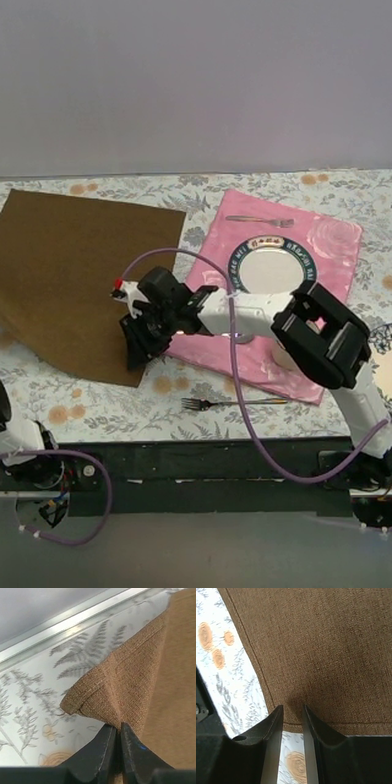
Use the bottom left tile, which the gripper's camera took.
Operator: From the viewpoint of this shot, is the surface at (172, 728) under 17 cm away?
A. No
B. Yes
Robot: A. No
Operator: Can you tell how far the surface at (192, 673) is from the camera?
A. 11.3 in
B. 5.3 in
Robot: A. 11.3 in
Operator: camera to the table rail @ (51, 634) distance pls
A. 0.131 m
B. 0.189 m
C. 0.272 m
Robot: C. 0.272 m
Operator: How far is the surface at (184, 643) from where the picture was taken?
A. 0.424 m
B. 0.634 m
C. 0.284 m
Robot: C. 0.284 m
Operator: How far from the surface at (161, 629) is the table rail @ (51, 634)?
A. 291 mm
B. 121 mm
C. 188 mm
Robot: B. 121 mm
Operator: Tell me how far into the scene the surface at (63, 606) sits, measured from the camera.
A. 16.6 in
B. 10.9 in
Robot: B. 10.9 in
